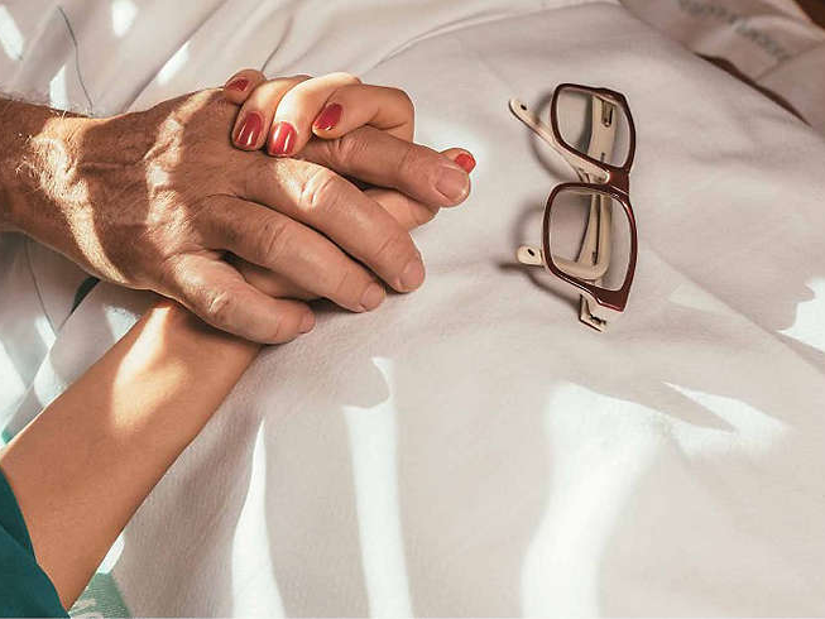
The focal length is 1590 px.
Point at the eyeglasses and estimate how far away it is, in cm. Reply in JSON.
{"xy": [588, 200], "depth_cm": 83.0}
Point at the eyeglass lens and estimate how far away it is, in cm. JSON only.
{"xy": [589, 236], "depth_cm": 80.6}
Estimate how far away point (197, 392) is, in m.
0.801
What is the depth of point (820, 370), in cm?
74.8
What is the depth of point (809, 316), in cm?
78.3
